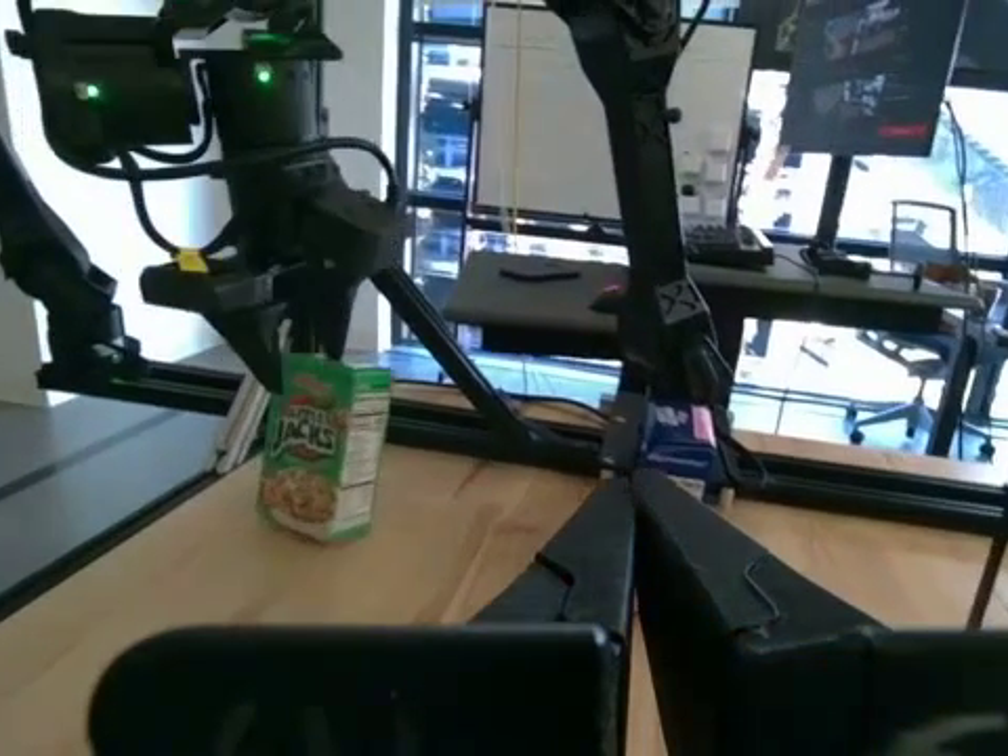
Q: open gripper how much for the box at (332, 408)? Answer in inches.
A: 3.1 in
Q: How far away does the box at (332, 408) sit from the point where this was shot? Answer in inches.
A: 17.4 in
